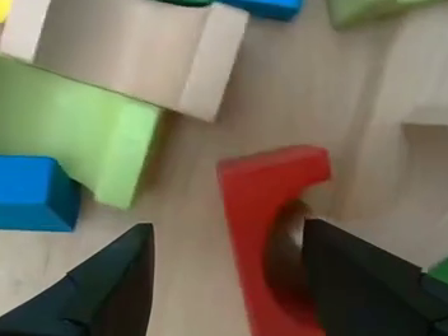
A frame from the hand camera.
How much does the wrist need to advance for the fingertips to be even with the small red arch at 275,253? 0.006m.
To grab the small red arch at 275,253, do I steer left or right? Right.
